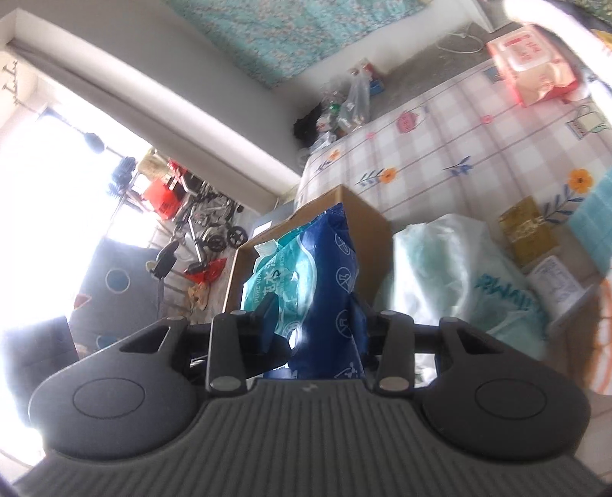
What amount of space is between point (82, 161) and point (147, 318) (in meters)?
1.952

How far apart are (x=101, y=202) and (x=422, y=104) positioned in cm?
320.1

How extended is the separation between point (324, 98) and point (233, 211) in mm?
1257

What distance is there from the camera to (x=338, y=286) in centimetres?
12.7

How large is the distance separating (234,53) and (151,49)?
654 mm

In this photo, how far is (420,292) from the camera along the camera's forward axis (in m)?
0.257

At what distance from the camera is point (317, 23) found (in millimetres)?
1510

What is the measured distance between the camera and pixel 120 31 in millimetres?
1235

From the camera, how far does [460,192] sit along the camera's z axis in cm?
41.4

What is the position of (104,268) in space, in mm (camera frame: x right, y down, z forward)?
(-1927, 303, 2170)

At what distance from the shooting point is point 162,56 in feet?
4.780

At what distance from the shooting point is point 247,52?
1796 mm

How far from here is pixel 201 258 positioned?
7.594 feet

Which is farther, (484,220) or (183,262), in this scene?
(183,262)

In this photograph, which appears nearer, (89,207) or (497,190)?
(497,190)

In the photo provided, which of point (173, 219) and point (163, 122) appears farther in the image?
point (173, 219)

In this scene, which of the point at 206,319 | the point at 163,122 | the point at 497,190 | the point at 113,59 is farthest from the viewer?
the point at 206,319

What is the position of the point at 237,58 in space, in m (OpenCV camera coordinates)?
(-0.557, -1.378, 1.856)

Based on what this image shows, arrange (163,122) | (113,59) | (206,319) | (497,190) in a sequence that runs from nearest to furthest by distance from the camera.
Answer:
(497,190)
(113,59)
(163,122)
(206,319)

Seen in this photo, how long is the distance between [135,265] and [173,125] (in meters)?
1.451

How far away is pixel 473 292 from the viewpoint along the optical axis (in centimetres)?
22.4

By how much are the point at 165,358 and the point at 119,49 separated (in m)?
2.076

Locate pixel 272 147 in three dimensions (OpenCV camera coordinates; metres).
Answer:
(-0.264, -0.624, 1.933)
